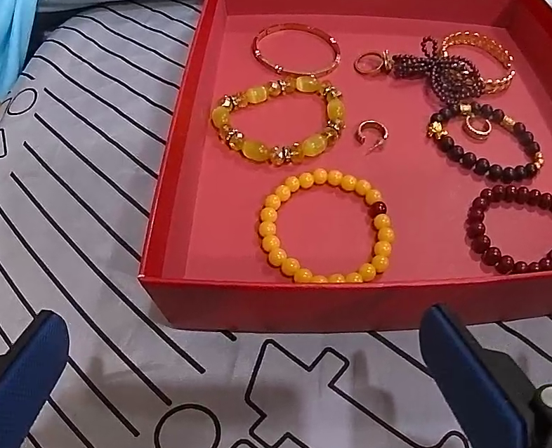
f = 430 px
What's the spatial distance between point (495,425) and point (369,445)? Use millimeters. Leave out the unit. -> 90
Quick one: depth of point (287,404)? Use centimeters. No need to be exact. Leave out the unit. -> 16
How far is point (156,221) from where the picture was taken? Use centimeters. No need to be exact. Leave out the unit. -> 15
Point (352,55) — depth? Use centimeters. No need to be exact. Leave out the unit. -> 27
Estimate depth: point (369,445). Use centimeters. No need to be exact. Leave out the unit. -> 15
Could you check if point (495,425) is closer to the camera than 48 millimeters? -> Nope.
